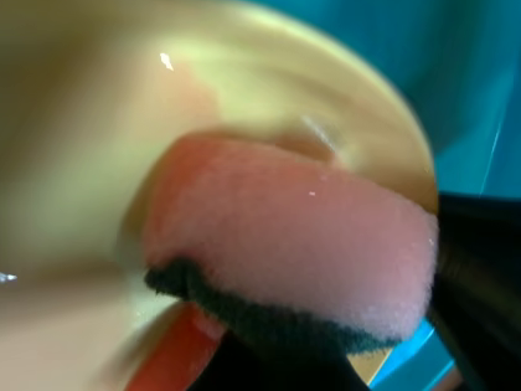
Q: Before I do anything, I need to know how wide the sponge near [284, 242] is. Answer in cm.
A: 3.0 centimeters.
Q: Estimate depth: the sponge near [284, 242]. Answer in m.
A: 0.060 meters.
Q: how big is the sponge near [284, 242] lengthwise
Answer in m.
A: 0.050 meters.
